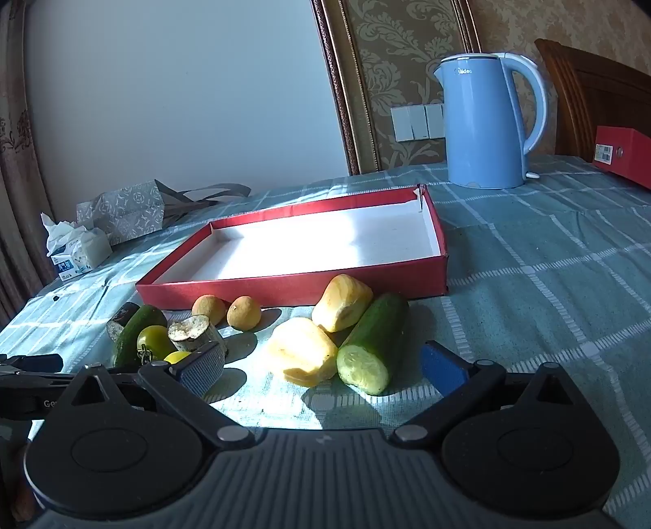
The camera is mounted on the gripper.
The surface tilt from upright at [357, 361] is 14°.
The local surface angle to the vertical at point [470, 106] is 3°.
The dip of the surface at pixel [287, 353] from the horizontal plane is 16°.
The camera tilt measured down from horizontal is 27°.
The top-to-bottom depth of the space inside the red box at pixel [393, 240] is 3.1 centimetres.
